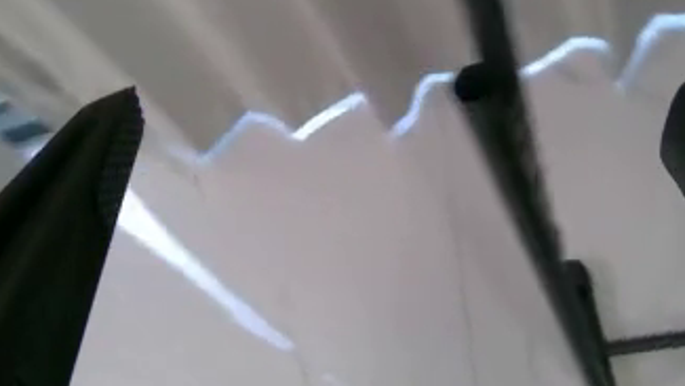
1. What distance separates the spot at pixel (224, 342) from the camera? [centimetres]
120 centimeters
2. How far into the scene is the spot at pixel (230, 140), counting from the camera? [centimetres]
140 centimeters
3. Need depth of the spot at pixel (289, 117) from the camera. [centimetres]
133 centimeters
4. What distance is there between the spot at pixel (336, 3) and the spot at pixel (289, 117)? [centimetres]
32 centimeters
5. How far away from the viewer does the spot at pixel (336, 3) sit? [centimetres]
106 centimeters
